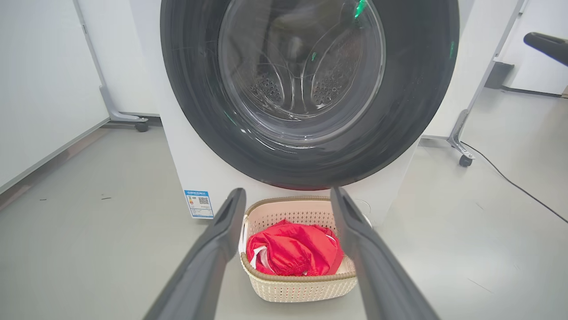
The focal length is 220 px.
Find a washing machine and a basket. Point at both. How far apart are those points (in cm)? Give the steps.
Washing machine: pixel (328, 119), depth ≈ 45.2 cm
Basket: pixel (306, 210), depth ≈ 55.4 cm
Offset in the image plane ≈ 21.3 cm
Depth offset = 55.4 - 45.2 = 10.2 cm
Distance = √(offset in the image plane² + depth offset²) = √(21.3² + 10.2²) = 23.6 cm
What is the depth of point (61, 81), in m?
0.725
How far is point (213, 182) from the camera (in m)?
0.543
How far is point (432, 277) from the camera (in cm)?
53.7
